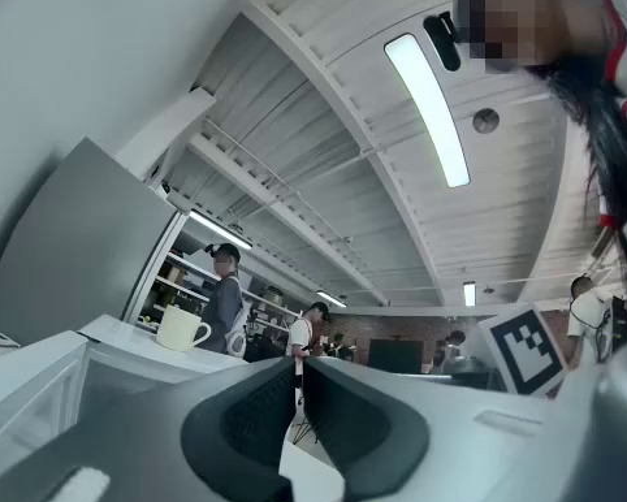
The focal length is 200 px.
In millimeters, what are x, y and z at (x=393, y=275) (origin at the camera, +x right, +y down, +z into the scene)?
(1544, 451, 3627)

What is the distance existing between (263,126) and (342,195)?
115.7cm

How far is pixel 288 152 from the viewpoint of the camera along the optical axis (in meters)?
1.982

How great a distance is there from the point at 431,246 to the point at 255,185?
256.4 cm

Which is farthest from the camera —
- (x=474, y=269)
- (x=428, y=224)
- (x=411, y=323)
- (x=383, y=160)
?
(x=411, y=323)

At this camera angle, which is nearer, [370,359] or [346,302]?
[370,359]

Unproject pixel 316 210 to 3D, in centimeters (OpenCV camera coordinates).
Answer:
(4.5, -55.5, 263.6)

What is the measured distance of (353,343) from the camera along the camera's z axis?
158.30 inches

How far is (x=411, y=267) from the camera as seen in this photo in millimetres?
3264

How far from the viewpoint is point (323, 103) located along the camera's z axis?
57.98 inches

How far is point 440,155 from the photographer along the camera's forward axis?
1.191 m

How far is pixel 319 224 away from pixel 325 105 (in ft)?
5.338

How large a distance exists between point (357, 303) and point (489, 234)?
288.2 cm

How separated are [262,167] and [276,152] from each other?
1.002 ft

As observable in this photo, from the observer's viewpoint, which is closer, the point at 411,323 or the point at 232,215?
the point at 232,215

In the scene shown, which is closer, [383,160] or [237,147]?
[383,160]

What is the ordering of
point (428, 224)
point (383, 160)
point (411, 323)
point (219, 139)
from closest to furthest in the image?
point (383, 160)
point (219, 139)
point (428, 224)
point (411, 323)

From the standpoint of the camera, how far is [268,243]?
12.193ft

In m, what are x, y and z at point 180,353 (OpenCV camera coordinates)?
(-0.285, 0.215, 0.338)

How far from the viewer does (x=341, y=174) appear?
2.068 m

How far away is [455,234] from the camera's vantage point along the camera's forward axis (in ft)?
7.554

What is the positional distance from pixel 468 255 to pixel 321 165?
251.3 centimetres

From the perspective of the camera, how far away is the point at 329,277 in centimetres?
429.9
